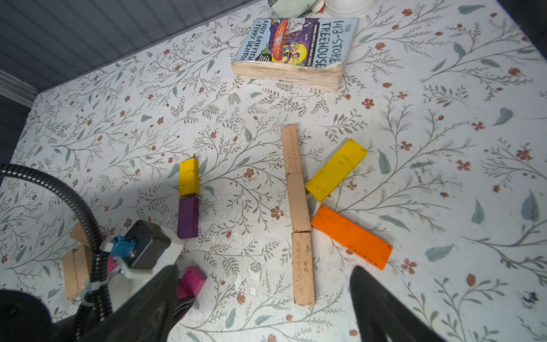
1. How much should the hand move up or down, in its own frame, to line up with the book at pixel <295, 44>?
up by 11.8cm
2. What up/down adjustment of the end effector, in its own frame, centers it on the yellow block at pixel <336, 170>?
down by 3.3cm
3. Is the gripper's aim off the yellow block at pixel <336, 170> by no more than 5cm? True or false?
false
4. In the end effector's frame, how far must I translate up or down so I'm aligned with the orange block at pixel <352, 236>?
down by 8.7cm
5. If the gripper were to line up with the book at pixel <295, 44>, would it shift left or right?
right
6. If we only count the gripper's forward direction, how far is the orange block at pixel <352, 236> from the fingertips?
11.3cm
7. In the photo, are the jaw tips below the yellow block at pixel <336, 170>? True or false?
true
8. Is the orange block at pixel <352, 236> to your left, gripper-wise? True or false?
false
